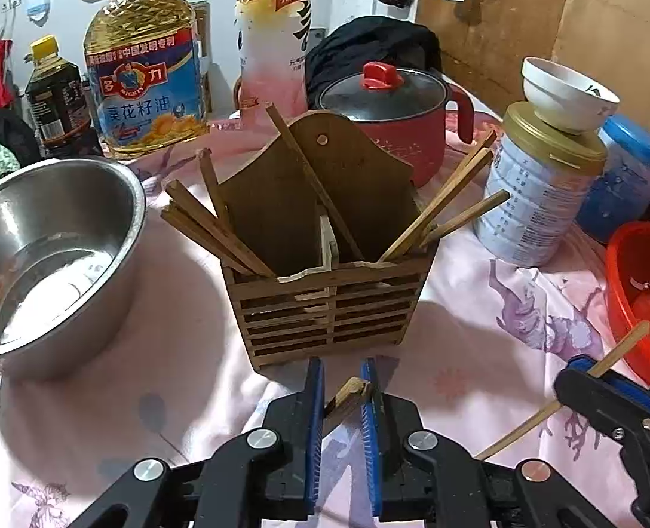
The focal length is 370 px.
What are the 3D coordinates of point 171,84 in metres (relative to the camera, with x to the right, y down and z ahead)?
(-0.211, -0.245, 0.428)

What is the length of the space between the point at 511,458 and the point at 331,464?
0.156m

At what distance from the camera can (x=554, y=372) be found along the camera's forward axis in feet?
1.034

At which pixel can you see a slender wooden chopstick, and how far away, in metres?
(349,395), 0.106 metres

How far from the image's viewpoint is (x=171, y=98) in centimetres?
44.1

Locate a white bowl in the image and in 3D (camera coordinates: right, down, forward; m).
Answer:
(569, 95), at (0.232, -0.166, 0.270)

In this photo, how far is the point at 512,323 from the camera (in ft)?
1.168

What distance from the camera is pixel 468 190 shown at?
1.633 ft

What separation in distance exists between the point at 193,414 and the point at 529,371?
318 millimetres

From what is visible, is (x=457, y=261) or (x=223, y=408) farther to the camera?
(x=457, y=261)

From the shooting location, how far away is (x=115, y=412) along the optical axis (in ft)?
0.892

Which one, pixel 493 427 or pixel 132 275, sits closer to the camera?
pixel 493 427

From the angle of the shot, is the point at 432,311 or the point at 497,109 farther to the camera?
the point at 497,109

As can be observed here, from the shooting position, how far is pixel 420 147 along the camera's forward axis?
16.49 inches

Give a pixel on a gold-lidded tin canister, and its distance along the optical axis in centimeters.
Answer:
(539, 193), 34.5 centimeters

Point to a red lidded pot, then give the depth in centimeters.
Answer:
[389, 110], 39.1 centimeters

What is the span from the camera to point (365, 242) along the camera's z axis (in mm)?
294

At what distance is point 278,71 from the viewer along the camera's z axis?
455 millimetres

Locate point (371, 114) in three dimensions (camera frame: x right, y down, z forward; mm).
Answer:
(52, -170, 392)

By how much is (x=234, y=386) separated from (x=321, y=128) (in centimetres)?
22.1

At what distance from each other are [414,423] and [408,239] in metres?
0.162

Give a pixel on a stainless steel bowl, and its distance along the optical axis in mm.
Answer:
(31,253), 353 mm
